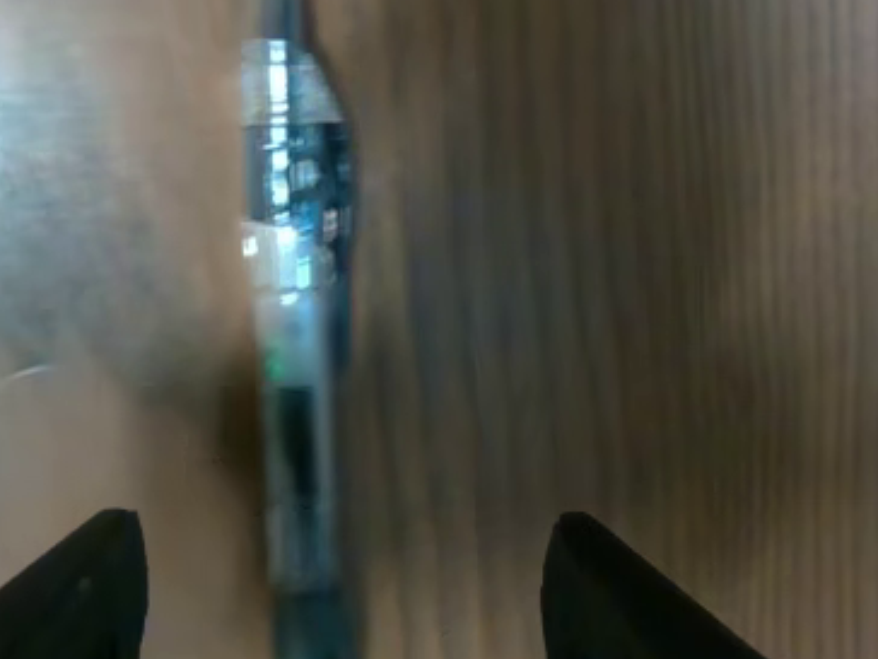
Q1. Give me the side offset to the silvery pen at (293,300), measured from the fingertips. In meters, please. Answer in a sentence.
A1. Laterally, the silvery pen at (293,300) lies away from the gripper tips by 0.005 metres left.

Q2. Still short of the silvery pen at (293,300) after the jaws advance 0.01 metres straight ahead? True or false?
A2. true

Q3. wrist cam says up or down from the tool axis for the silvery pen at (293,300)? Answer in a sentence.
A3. To point right at the silvery pen at (293,300), the image-frame shift for the gripper is up.

